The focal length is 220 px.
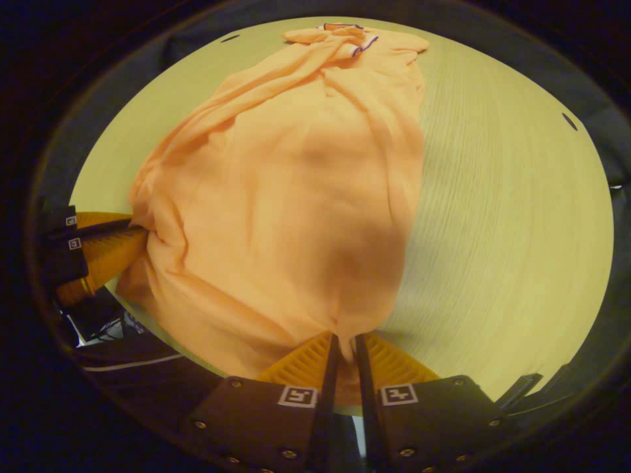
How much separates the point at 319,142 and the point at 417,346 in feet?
0.590

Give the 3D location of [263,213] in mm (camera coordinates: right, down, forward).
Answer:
(-35, -17, 139)

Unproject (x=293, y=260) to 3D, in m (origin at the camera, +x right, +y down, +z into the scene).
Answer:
(-0.014, 0.017, 0.133)

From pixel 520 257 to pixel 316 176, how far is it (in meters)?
0.177

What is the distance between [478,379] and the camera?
0.343 feet

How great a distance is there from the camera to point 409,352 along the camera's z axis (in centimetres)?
12.0

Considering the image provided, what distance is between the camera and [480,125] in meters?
0.127

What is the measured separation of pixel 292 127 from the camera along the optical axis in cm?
13.9

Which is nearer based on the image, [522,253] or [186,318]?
[522,253]

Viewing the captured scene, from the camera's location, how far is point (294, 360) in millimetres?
98

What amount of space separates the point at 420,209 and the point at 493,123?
0.153 m

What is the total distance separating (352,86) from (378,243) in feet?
0.493

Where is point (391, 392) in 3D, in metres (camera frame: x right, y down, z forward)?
(0.026, 0.068, 0.056)

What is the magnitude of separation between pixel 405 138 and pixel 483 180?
2.90 inches

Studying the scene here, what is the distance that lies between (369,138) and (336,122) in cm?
2.9

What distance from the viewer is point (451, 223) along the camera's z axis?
4.86 inches

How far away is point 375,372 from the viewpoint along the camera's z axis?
0.080 metres

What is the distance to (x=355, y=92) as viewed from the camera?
132 millimetres

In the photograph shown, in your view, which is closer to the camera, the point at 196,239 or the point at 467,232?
the point at 467,232

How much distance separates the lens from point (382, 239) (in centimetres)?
12.6
